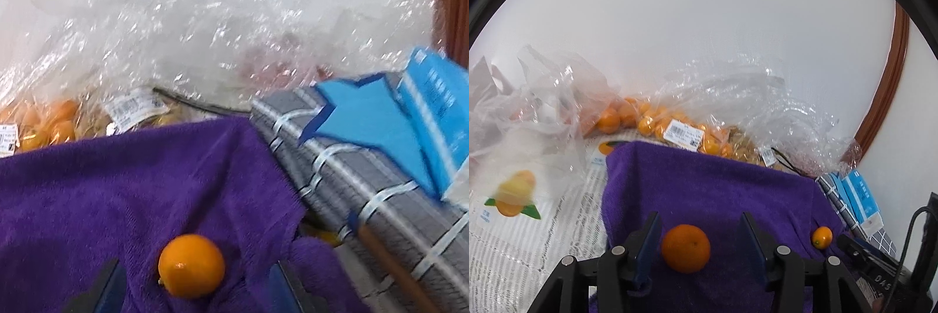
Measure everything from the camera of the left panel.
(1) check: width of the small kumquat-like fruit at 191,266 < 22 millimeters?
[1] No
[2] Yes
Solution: 1
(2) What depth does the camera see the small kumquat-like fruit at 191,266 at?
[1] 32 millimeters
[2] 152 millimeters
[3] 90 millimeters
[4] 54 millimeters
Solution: 2
